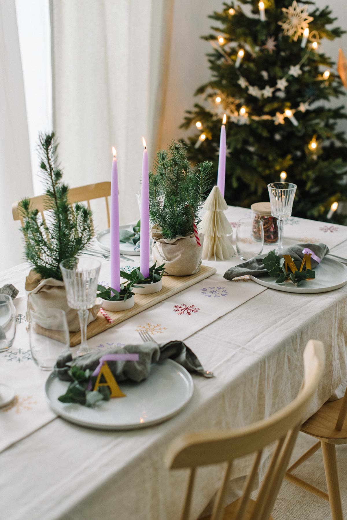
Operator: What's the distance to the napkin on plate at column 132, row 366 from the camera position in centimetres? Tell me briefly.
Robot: Roughly 130 centimeters.
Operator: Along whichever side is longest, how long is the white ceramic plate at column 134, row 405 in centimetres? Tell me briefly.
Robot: 24 centimeters end to end.
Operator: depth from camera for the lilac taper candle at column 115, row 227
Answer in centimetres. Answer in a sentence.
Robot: I'd estimate 153 centimeters.
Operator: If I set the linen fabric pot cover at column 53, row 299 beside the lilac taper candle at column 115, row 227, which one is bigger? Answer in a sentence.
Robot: The lilac taper candle is physically larger.
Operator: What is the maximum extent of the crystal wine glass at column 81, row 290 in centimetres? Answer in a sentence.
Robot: I'd say 18 centimeters.
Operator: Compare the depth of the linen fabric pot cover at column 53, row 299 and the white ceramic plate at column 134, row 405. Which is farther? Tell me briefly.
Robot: The linen fabric pot cover.
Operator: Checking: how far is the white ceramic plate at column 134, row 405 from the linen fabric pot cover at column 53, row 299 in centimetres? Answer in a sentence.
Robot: They're about 31 centimeters apart.
